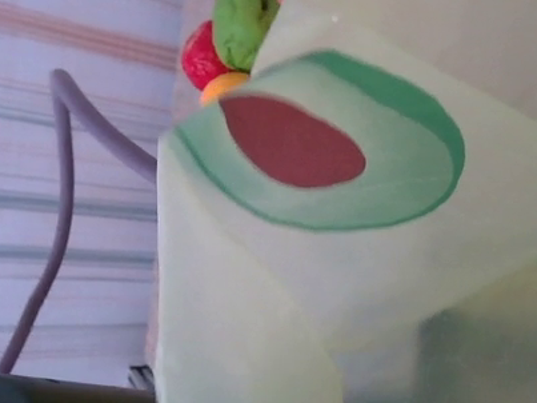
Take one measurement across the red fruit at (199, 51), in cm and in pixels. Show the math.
Actual span ≈ 4.4 cm
Opposite edges: (192, 34), (211, 81)
Span in pixels = sqrt((211 - 192)^2 + (81 - 34)^2) = 51 px
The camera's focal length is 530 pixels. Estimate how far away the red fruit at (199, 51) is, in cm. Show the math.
Distance from the camera = focal length * actual span / span in pixels = 530 * 4.4 / 51 = 45.7 cm
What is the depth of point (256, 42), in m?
0.394
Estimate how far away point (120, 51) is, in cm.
70.3
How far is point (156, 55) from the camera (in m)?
0.725
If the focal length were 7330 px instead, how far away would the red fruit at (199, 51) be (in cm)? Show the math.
Distance from the camera = focal length * actual span / span in pixels = 7330 * 4.4 / 51 = 632.4 cm
